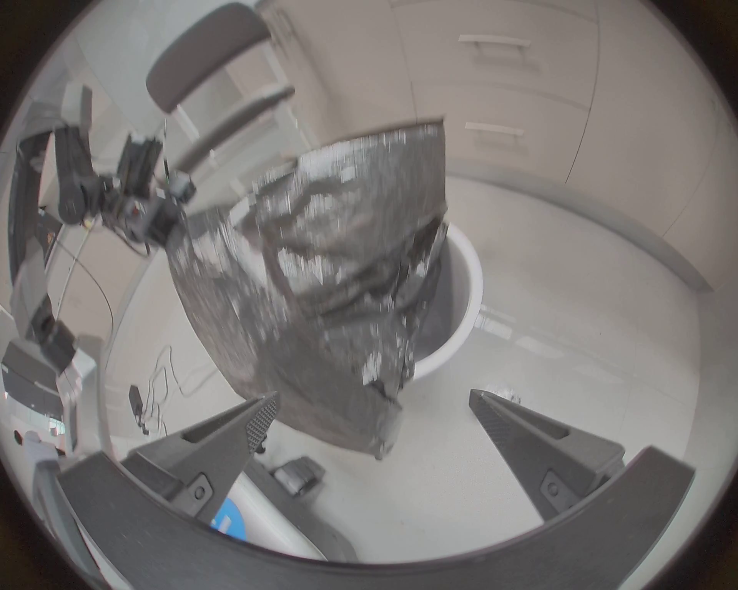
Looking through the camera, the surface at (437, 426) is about 34.5 centimetres away.
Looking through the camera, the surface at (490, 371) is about 36.1 centimetres away.
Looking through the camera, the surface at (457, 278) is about 24.9 centimetres away.
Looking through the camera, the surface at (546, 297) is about 37.9 centimetres away.
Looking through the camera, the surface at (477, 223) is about 51.9 centimetres away.
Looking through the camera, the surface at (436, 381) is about 38.6 centimetres away.
